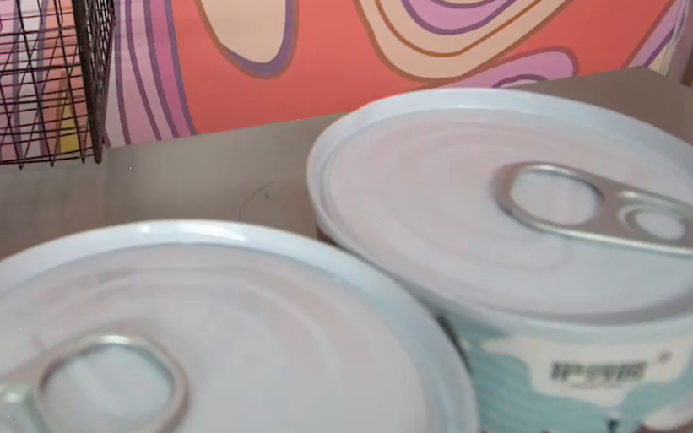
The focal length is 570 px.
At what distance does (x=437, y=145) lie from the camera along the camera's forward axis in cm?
13.4

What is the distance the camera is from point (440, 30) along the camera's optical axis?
0.437 metres

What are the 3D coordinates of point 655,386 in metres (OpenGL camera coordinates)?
(0.043, -0.022, -0.107)

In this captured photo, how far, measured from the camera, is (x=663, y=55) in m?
0.500

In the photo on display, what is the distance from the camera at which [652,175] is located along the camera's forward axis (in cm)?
12.9

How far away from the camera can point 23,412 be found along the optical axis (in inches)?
2.50

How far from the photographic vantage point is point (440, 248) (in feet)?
0.354

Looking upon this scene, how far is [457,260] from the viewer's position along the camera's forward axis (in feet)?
0.350

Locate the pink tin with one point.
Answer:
[152, 419]

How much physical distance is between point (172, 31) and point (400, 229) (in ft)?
1.055

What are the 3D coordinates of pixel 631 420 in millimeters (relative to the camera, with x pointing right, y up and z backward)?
(41, -28, -110)

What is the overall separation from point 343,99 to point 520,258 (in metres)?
0.351

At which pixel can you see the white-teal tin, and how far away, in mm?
(565, 313), 100 mm

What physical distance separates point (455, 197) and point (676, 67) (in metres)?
0.447

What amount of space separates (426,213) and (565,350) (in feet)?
0.096

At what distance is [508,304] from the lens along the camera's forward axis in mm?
100

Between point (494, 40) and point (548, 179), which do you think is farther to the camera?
point (494, 40)
